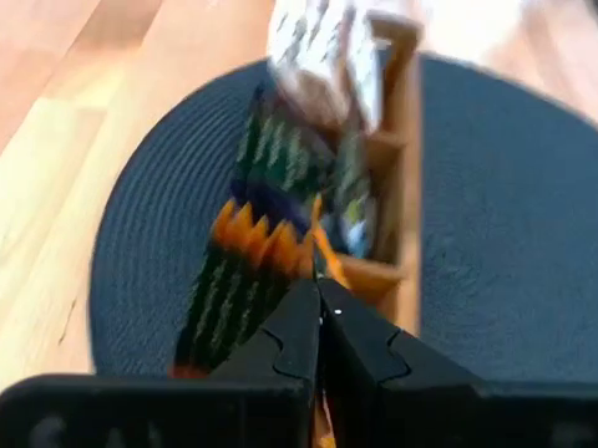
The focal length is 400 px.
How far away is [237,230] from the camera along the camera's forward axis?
0.452 feet

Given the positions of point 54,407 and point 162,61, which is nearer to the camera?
point 54,407

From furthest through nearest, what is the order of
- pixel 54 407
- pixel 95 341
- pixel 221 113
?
pixel 221 113 > pixel 95 341 > pixel 54 407

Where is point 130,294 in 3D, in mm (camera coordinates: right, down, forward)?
(-83, 35, 193)

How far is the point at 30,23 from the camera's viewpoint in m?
0.29

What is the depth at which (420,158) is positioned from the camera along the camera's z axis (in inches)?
10.97

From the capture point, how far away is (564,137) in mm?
317

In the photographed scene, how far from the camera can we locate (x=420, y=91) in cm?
31.7

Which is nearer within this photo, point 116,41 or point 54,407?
point 54,407

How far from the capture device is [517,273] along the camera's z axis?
0.24 metres

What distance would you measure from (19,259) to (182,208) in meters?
0.09

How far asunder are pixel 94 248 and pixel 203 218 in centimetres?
5.9

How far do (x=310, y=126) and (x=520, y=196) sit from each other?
16.6 centimetres

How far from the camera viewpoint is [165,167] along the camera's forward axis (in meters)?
0.24

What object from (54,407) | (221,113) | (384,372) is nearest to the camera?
(54,407)

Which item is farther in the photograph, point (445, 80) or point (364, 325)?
point (445, 80)

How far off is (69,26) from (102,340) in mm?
252

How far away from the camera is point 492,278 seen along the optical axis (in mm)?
237

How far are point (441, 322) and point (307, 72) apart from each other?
14.3 centimetres

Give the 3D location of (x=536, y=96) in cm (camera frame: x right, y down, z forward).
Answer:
(19.2, -10.4, 34.0)

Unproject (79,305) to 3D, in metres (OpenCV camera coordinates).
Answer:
(-0.106, 0.040, 0.187)

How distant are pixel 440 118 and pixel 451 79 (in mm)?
52

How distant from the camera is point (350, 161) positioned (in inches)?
7.41
